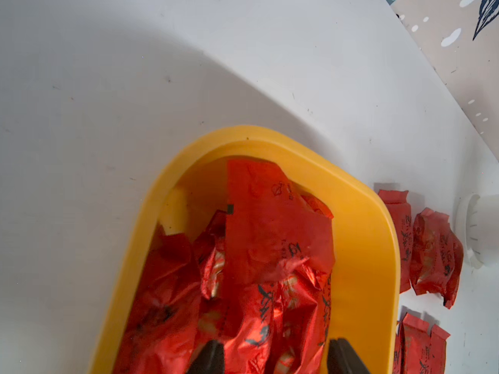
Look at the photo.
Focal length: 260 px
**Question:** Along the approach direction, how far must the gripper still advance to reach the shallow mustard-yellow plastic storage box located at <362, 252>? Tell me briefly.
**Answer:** Still 3.5 in.

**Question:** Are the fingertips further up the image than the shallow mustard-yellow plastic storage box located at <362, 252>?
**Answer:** No.

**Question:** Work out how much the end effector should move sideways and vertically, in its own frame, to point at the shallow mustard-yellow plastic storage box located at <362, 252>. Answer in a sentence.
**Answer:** The gripper should go 2.4 in to the right and 1.0 in down.

